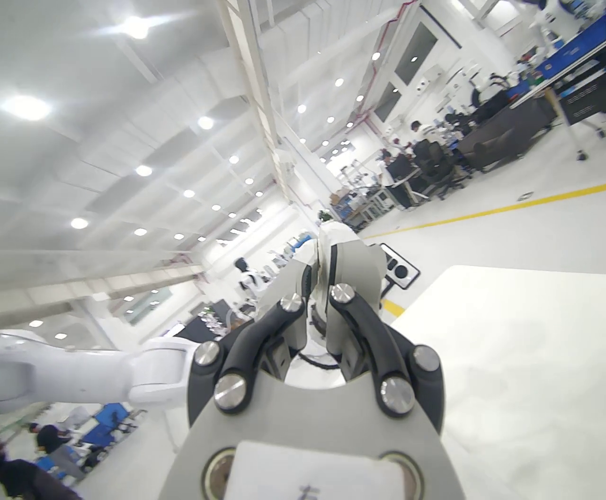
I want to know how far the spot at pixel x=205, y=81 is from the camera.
It's roughly 10.1 ft from the lens.
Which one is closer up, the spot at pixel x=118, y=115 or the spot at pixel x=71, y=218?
The spot at pixel x=118, y=115, I think.
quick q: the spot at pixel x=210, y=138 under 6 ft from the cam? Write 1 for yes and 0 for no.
0
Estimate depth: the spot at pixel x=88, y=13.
It's 5.7 ft away.
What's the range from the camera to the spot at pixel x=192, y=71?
9.3 ft.
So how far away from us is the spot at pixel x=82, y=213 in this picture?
Roughly 10.9 ft from the viewpoint.
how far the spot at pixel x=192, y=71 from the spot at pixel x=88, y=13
It's about 4.0 ft.
